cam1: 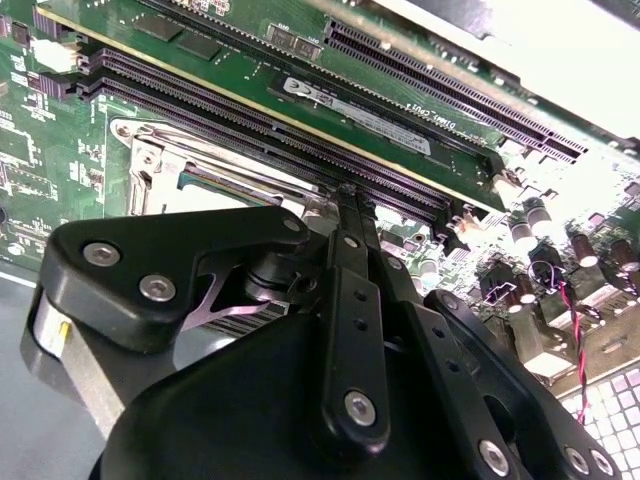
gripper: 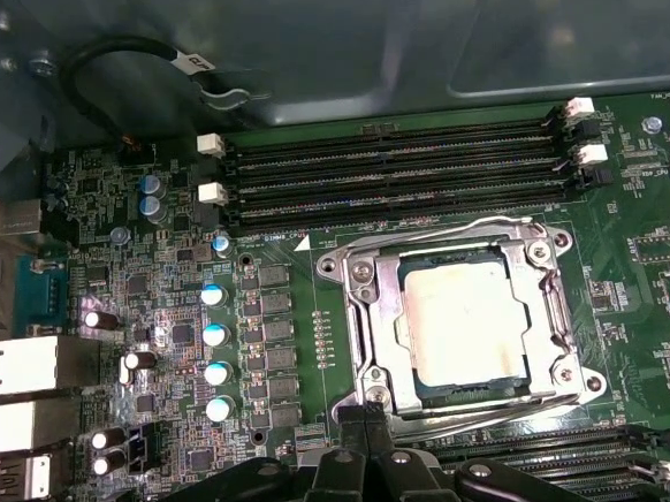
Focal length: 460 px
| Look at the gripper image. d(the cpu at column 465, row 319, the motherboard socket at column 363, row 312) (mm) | 38 |
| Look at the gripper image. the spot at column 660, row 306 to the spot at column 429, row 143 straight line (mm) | 112 |
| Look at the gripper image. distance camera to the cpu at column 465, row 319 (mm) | 168 |
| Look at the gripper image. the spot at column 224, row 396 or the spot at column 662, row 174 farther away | spot at column 662, row 174 |
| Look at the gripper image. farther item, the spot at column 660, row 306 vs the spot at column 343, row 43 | spot at column 660, row 306 |
